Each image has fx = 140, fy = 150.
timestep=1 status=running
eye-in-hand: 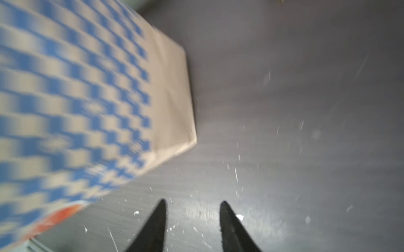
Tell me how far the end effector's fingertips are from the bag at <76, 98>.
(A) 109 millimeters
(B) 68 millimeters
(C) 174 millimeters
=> A
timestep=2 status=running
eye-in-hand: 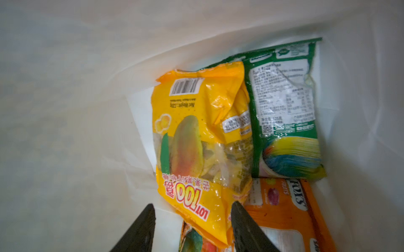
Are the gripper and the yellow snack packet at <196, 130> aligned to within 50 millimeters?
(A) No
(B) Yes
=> B
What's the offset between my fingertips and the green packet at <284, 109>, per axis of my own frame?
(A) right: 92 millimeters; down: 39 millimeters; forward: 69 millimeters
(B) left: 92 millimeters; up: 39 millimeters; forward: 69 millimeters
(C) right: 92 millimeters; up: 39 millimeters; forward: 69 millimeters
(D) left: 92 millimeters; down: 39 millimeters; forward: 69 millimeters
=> C
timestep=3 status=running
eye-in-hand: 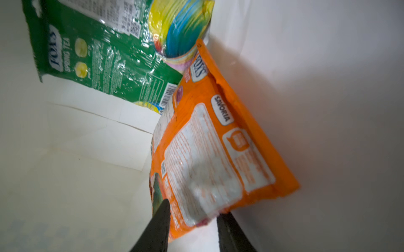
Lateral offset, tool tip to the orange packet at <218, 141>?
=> right: 16 millimeters
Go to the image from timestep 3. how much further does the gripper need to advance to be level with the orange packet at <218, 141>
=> 8 millimeters
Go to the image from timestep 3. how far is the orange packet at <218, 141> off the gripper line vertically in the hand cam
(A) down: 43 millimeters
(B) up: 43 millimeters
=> B
